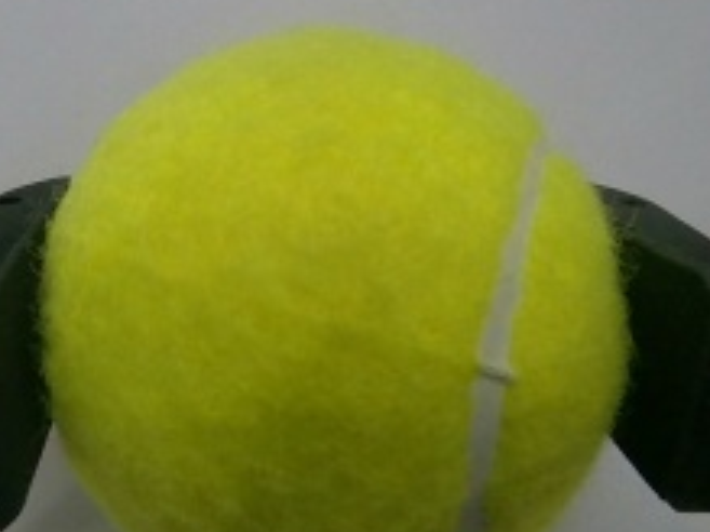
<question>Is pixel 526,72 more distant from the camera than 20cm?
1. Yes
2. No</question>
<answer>2.</answer>
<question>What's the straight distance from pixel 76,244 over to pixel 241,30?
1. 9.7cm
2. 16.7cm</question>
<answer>1.</answer>
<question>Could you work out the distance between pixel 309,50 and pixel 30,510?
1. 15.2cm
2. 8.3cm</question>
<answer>2.</answer>
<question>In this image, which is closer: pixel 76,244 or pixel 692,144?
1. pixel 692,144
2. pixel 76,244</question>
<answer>2.</answer>
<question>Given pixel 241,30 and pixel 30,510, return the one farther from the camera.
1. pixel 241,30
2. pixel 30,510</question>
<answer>1.</answer>
